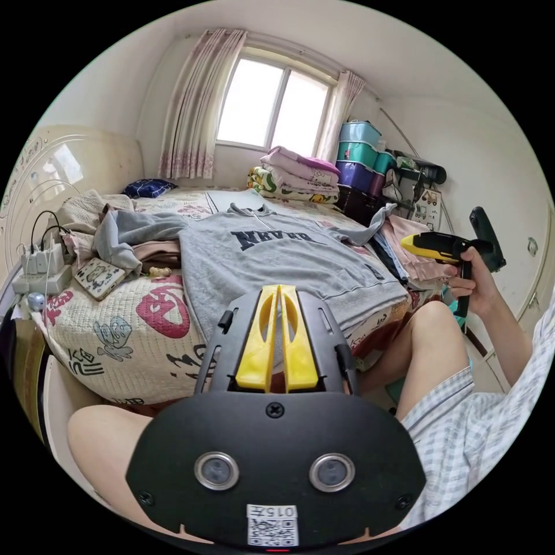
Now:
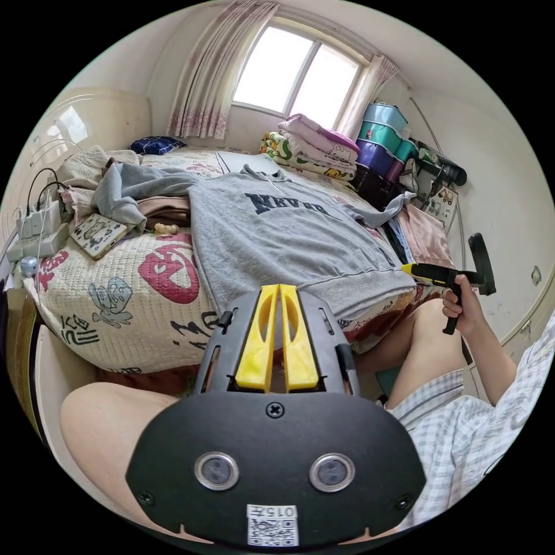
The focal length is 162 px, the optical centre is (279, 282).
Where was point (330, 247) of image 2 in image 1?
[314, 273]
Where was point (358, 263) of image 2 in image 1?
[343, 284]
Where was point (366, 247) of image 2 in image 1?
[351, 266]
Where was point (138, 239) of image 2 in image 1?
[135, 282]
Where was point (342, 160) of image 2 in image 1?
[324, 184]
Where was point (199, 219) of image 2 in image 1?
[188, 262]
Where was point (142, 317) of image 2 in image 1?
[141, 351]
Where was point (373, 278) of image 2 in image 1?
[358, 296]
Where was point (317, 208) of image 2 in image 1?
[301, 237]
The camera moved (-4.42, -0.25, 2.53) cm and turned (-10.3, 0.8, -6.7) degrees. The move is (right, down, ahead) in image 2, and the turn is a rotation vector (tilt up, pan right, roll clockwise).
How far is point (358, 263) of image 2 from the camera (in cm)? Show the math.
Match in image 1: (343, 284)
Lens distortion: too large to triangulate
Estimated depth ≈ 45.2 cm
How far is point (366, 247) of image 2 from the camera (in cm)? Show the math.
Match in image 1: (351, 266)
Lens distortion: too large to triangulate
Estimated depth ≈ 57.4 cm
